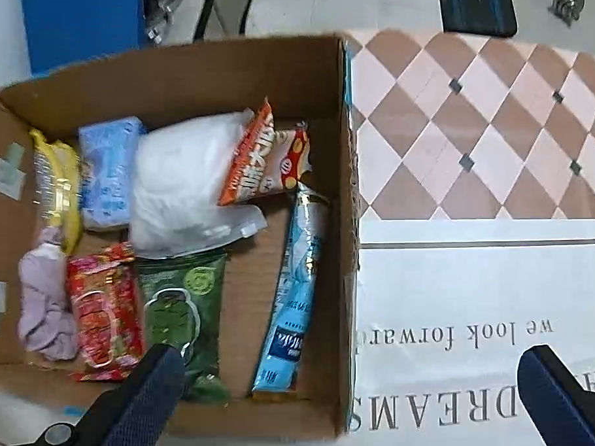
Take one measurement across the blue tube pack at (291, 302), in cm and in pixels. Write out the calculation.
Real span ≈ 14.7 cm
Opposite edges: (271, 393), (317, 194)
Span in the image = sqrt((317 - 271)^2 + (393 - 194)^2) = 204 px
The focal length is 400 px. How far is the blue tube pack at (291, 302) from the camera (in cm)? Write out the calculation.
Distance = focal length * real span / span in the image = 400 * 14.7 / 204 = 28.8 cm
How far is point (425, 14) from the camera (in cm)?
75.0
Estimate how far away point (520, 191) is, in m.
0.337
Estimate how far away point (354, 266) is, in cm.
20.4
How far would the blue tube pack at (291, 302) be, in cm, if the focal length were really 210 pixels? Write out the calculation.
Distance = focal length * real span / span in the image = 210 * 14.7 / 204 = 15.1 cm
